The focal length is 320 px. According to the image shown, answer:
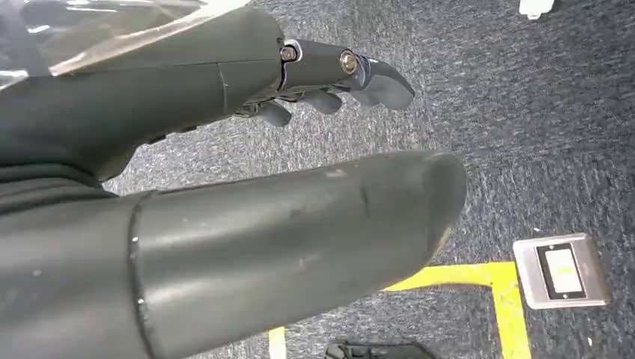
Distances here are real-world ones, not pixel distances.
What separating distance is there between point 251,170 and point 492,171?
56.5cm

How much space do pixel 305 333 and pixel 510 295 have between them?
0.42 meters

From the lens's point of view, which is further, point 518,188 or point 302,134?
point 302,134

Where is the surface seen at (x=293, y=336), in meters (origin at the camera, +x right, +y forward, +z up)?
(-0.066, 0.718, -0.350)

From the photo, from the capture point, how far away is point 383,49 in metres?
0.73

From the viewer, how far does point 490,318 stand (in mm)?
572

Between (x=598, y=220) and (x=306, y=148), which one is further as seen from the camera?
(x=306, y=148)

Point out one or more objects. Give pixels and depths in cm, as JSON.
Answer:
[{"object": "carpet", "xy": [540, 111], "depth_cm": 58.3}]

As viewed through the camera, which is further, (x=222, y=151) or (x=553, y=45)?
(x=222, y=151)

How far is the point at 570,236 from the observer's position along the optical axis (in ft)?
1.77

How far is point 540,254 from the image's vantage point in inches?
21.70

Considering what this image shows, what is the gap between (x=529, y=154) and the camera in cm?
58.1

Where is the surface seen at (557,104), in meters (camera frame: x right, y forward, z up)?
(0.423, 0.573, 0.140)

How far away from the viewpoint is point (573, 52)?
574 mm

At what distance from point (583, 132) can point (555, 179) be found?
0.310 ft

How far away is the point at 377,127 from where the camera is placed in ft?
2.35

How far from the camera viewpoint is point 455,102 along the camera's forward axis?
65.0 centimetres

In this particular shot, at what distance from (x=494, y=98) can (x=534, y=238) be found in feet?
0.90
